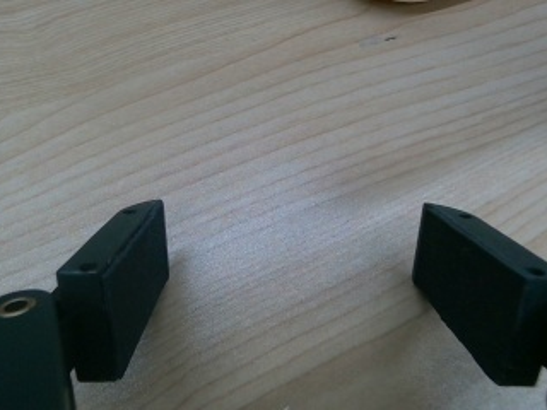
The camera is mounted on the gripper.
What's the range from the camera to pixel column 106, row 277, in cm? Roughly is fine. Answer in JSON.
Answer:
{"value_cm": 6}
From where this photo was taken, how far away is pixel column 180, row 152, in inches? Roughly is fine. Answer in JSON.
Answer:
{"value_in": 5}
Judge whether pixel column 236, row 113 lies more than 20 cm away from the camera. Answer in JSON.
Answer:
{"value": false}
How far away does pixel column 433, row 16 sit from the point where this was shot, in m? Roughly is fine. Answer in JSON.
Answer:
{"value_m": 0.17}
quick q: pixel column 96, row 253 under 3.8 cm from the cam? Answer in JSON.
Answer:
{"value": false}
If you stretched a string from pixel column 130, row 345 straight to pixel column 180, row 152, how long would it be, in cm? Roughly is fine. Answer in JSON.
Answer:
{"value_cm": 7}
